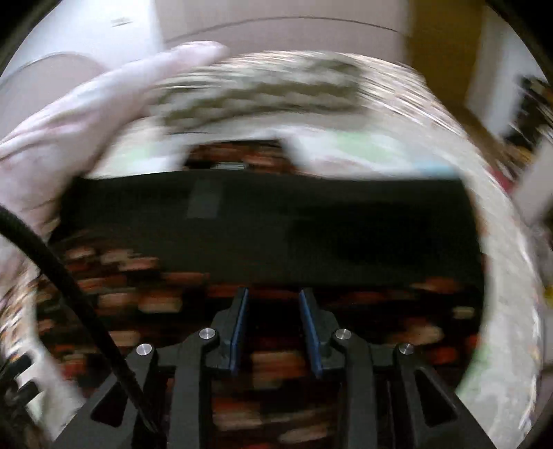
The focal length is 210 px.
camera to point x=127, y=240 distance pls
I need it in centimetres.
Close to 18.9 centimetres.
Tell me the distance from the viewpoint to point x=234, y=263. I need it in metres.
It's roughly 0.158 metres from the lens.
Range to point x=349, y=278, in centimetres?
Maybe 13.8 centimetres.
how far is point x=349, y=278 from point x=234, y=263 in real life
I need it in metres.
Roughly 0.085 metres in a straight line.
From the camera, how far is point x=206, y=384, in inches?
2.1 inches, roughly.
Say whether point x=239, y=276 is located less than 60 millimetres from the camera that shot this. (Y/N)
N.
